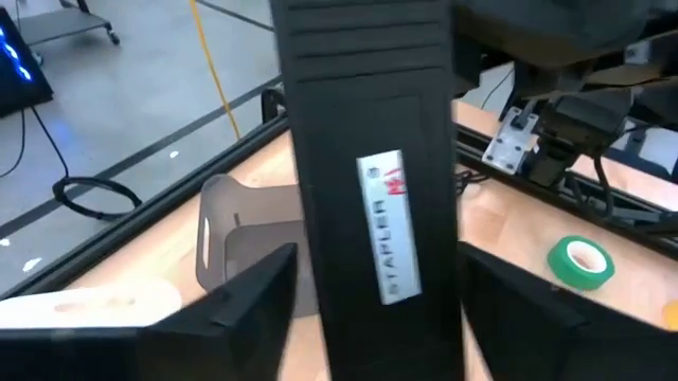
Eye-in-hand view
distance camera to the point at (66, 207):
1446 millimeters
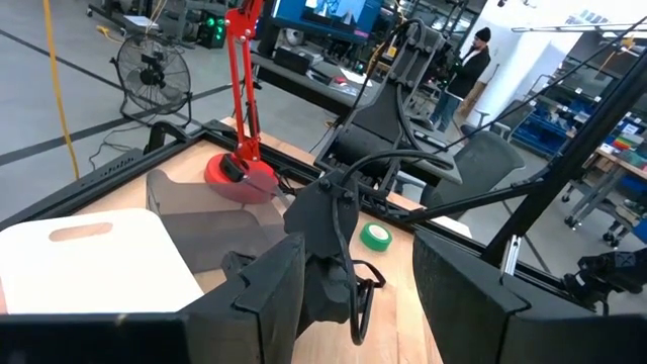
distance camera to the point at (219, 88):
3603 millimeters
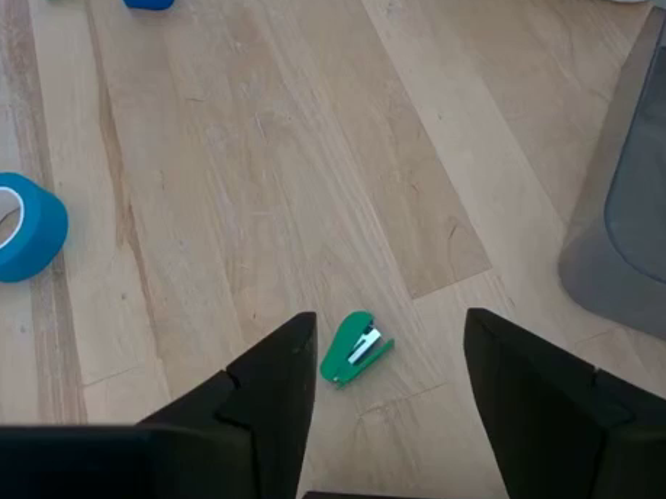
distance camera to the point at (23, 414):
263 millimeters
